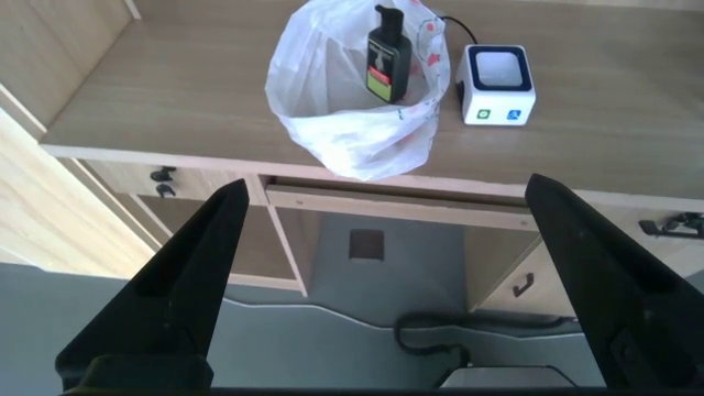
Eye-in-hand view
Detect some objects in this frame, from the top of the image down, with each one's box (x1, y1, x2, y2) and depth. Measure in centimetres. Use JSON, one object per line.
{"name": "white plastic bag", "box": [265, 0, 450, 180], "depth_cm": 57.8}
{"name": "black pump bottle", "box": [366, 6, 411, 103], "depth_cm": 49.9}
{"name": "black cable", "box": [393, 312, 570, 388], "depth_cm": 110.0}

